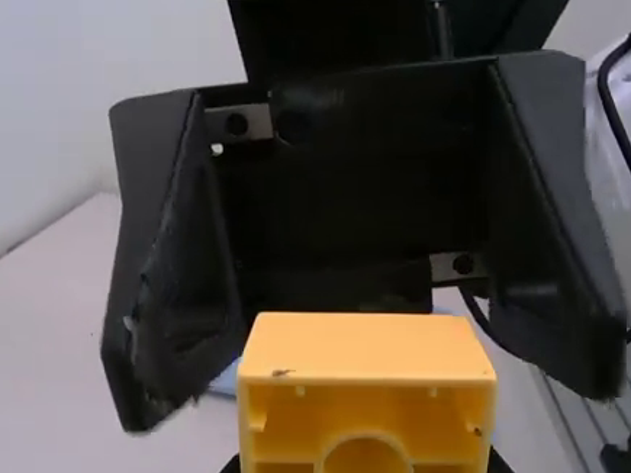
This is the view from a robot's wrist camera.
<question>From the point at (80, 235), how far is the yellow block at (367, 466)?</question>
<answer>~80.8 cm.</answer>
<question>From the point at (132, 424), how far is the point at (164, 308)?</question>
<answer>~2.0 cm.</answer>
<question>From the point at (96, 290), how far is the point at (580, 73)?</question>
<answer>~65.0 cm.</answer>
